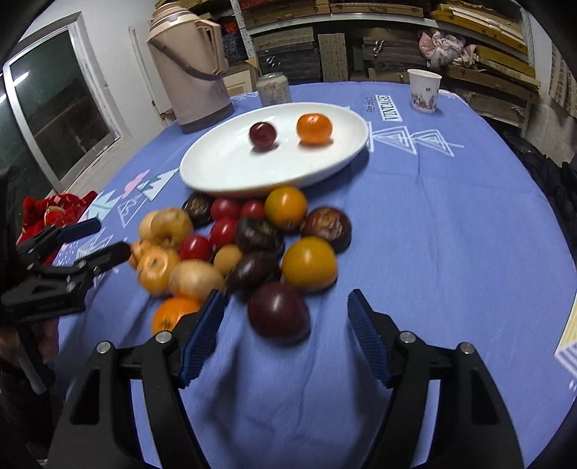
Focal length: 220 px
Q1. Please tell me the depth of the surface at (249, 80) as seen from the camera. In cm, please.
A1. around 113.5 cm

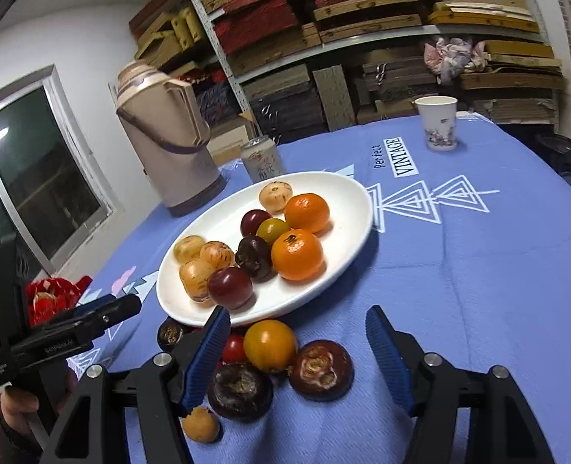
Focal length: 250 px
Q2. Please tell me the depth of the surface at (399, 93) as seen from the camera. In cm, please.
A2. around 104.0 cm

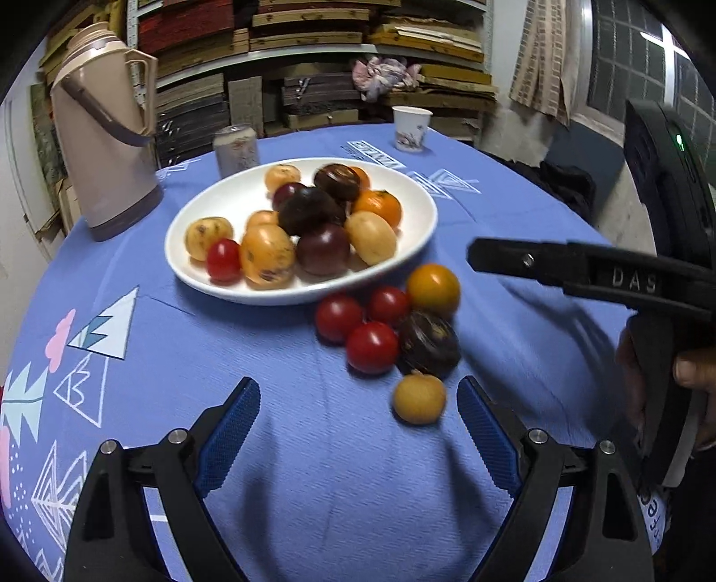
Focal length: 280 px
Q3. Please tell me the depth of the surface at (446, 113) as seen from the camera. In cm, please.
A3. around 120.7 cm

